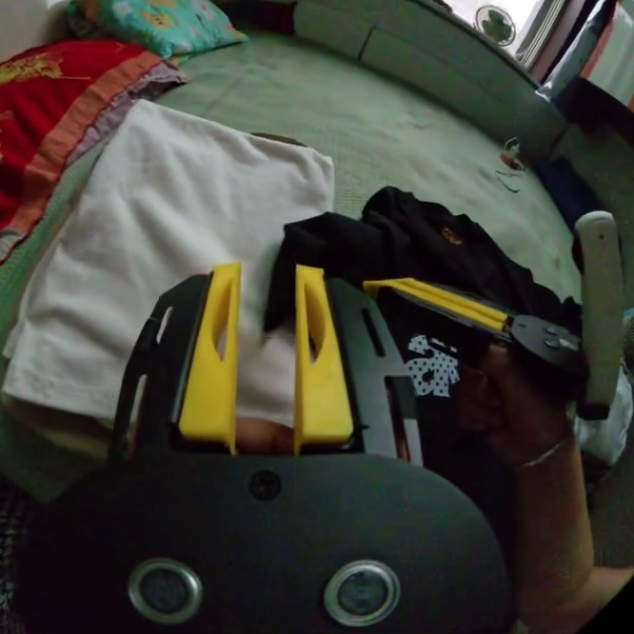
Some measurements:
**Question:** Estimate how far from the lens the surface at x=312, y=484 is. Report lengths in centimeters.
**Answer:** 5.2cm

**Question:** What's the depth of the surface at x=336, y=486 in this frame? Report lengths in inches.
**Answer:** 2.1in

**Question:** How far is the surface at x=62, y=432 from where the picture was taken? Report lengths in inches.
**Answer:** 5.3in

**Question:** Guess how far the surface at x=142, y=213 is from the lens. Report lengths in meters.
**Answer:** 0.182m

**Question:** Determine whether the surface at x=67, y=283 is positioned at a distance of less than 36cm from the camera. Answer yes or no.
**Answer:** yes

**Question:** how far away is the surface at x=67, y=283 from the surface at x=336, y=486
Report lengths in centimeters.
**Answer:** 22.2cm

